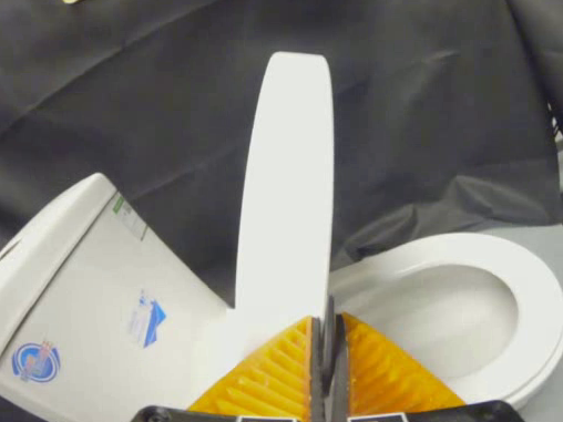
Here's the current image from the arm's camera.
Compared with the tank seen at column 49, row 306, the surface at column 412, row 10 is farther from the lens by 508 mm.
Of the surface at column 517, row 26 and the surface at column 302, row 308, the more remote from the camera is the surface at column 517, row 26.
Of the surface at column 139, row 191 and the surface at column 346, row 31, the camera is farther from the surface at column 139, row 191.
The surface at column 52, row 105 sits 789 mm from the camera.
